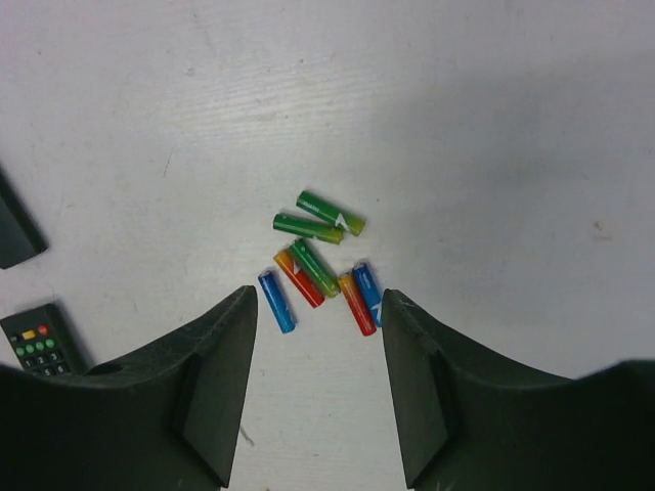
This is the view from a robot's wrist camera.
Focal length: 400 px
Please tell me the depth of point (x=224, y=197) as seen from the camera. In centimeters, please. 26
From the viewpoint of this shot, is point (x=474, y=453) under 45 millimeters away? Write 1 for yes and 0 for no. 0
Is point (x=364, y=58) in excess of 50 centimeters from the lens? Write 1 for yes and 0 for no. 0
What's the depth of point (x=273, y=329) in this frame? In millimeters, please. 283
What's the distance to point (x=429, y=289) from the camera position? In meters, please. 0.26
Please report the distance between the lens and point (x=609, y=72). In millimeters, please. 205
